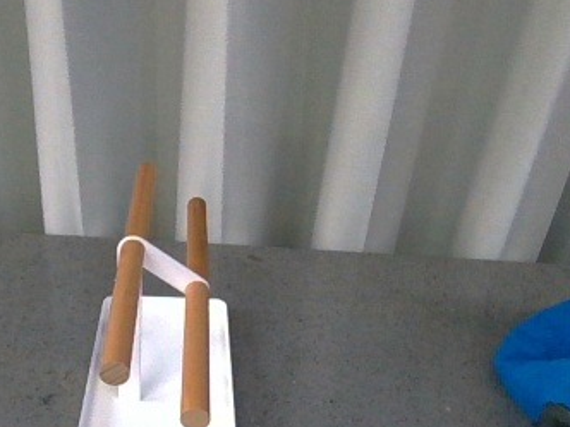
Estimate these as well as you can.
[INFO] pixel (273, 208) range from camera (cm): 72.2
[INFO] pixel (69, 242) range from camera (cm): 69.3
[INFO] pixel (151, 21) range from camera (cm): 62.9
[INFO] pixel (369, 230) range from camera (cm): 72.8
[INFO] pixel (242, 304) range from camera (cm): 62.6
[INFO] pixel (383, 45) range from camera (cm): 62.6
